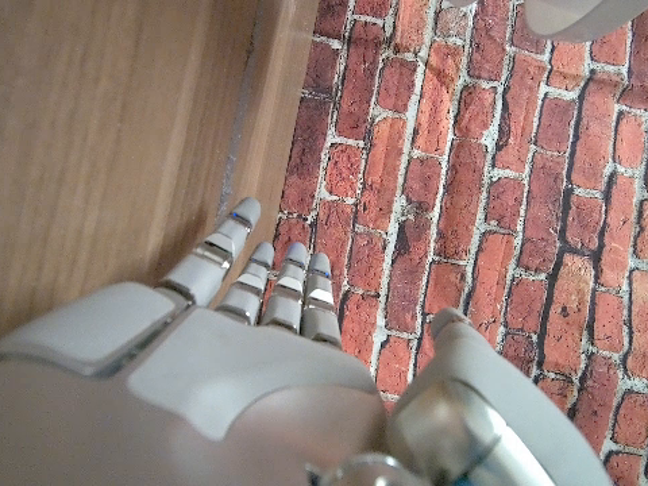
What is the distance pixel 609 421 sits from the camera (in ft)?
1.673

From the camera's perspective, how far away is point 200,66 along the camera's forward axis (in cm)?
16.4

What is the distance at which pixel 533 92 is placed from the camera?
1.748 ft

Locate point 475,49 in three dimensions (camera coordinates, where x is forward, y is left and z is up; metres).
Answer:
(0.534, -0.264, 0.311)

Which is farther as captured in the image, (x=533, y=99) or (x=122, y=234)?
(x=533, y=99)

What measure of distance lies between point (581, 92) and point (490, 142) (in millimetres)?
179

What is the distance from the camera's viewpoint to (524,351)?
51.7 cm

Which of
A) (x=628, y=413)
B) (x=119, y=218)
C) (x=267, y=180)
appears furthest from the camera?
(x=628, y=413)

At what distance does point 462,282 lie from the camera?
1.714ft

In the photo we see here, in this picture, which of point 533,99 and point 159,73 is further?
point 533,99

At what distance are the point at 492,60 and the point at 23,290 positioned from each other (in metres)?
0.661

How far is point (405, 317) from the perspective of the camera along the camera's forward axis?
0.519 metres

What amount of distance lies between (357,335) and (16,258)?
0.469m

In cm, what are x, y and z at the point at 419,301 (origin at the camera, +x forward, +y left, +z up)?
(52.3, -16.7, -9.6)

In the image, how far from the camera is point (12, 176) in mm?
78

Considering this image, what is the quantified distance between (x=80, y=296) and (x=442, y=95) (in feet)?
1.894

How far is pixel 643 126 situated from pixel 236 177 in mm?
711

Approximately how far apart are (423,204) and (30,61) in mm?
513

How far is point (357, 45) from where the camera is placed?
1.742ft

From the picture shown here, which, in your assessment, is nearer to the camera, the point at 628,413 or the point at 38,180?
the point at 38,180

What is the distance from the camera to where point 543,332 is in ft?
1.699

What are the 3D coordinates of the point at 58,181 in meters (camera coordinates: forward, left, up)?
(0.091, 0.081, 0.017)

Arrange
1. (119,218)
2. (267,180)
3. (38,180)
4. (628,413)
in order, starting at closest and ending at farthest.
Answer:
1. (38,180)
2. (119,218)
3. (267,180)
4. (628,413)
